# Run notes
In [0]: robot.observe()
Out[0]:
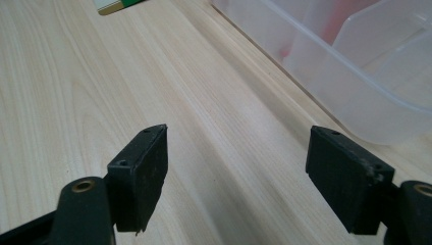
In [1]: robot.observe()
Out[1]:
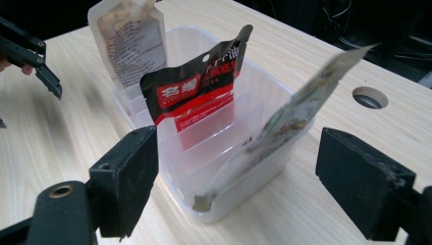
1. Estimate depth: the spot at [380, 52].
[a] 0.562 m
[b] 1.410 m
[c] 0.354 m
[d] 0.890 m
b
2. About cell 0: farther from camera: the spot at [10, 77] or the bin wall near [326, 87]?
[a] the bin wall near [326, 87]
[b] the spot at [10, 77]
b
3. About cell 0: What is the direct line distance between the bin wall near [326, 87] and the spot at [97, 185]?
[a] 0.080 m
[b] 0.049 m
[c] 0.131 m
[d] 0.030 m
c
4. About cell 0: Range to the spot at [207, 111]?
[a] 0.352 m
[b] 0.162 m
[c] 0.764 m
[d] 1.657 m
b
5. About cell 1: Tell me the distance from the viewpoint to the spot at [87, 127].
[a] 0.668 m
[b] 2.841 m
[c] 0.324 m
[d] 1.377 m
c
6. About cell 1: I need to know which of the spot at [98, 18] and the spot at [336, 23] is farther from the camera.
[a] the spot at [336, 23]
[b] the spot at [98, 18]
a
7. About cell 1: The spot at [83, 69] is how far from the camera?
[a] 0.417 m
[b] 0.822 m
a
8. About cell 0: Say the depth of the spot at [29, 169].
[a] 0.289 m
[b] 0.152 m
b
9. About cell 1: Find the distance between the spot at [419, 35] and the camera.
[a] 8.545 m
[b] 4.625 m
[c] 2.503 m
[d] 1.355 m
d
